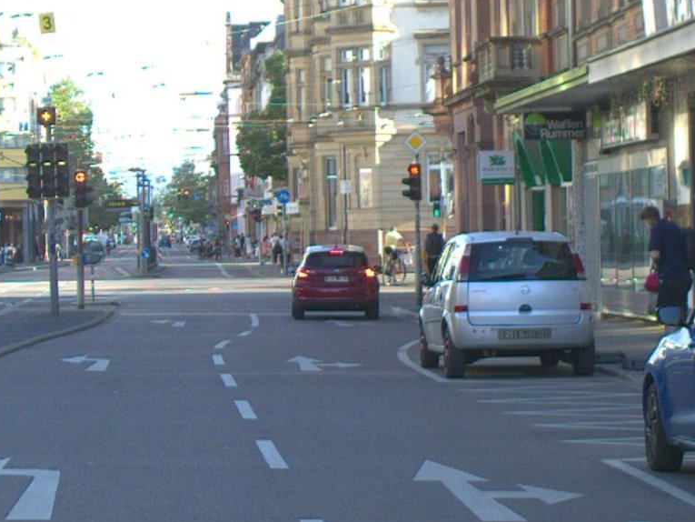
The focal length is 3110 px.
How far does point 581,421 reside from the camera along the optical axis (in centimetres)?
2823

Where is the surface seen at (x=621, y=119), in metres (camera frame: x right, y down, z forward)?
(4.54, -2.32, 52.03)

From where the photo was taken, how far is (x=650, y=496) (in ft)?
66.0

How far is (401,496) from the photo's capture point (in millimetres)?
19990

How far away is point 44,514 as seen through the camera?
1858 cm

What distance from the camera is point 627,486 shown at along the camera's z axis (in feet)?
68.5

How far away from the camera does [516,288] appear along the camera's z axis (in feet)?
114

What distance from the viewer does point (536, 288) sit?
3479 cm

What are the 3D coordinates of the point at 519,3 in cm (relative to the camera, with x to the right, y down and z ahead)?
(388, -578, 7077)

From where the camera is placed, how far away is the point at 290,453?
23767 mm

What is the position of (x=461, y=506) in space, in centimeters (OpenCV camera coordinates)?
(70, 151, 1941)

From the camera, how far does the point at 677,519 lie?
18.5 meters
